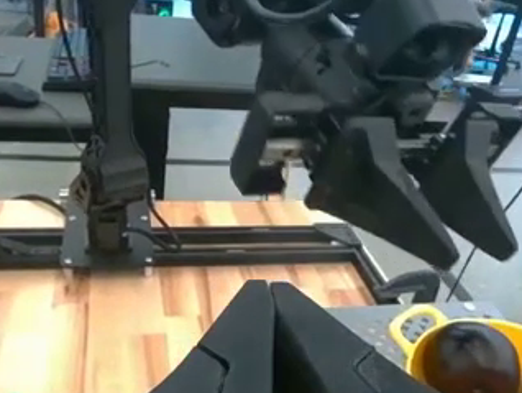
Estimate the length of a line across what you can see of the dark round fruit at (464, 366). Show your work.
Real size ≈ 5.6 cm
Opposite edges: (422, 366), (519, 366)
Size in pixels = 519 - 422 = 97 px
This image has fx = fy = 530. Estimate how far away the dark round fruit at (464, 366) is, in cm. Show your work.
Depth = focal length · real size / size in pixels = 530 · 5.6 / 97 = 30.6 cm
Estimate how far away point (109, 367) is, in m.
0.59
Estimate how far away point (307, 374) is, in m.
0.07
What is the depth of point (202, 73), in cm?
108.3
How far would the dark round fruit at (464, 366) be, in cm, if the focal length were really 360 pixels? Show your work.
Depth = focal length · real size / size in pixels = 360 · 5.6 / 97 = 20.8 cm
